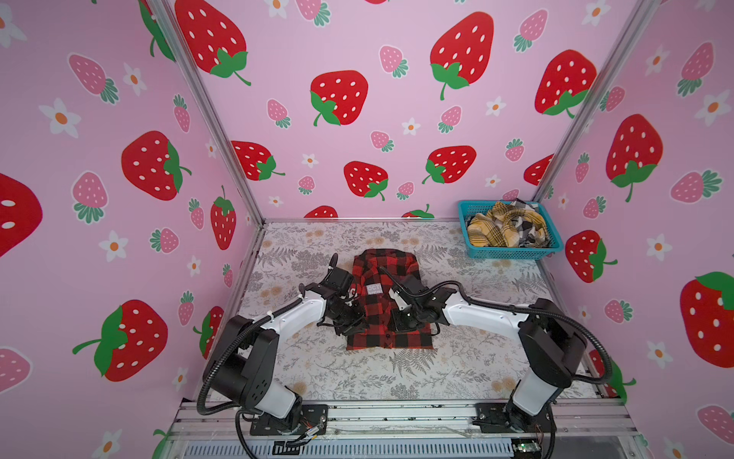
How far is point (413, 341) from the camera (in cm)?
85.5
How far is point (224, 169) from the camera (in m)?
1.022
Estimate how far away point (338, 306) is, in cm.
70.5
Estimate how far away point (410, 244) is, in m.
1.154
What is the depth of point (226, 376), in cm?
44.6
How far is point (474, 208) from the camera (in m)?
1.178
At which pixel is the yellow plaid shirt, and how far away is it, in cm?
(516, 224), 107.9 cm
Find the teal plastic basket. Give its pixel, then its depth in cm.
(467, 209), 117.7 cm
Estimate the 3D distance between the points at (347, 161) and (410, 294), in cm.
60.9
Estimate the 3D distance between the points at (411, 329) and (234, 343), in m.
0.481
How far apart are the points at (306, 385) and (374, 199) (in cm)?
74.0
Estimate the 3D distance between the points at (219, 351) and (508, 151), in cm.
106.9
